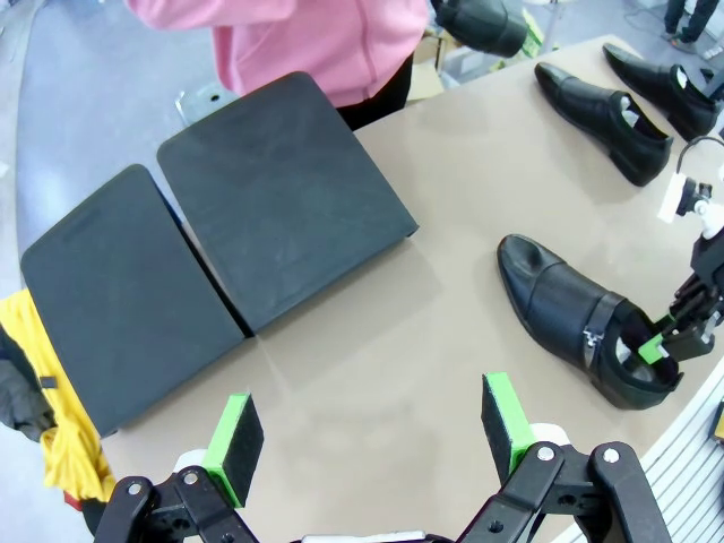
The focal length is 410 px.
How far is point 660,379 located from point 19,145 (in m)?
3.165

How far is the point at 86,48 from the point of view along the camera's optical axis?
2.222 m

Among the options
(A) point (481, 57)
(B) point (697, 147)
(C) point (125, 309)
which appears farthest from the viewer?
(A) point (481, 57)

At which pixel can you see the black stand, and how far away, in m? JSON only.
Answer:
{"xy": [277, 192], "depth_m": 0.443}

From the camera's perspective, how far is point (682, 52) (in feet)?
6.642

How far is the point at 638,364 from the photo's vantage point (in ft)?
1.212

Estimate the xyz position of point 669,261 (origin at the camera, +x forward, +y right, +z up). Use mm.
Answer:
(490, 454, 24)

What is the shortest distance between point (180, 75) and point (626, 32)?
292.7 centimetres

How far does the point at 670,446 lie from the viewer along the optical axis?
1.685 ft

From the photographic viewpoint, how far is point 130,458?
421 mm

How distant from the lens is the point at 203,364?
0.401m

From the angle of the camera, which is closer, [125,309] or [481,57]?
[125,309]

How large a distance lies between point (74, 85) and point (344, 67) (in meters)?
2.623

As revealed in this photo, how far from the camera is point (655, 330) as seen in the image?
0.360 meters

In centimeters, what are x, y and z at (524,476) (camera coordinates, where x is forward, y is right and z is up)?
(8.3, 3.7, -4.6)

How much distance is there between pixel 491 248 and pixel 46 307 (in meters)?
0.557

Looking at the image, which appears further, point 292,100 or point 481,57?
point 481,57

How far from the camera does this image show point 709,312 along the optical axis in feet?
0.900
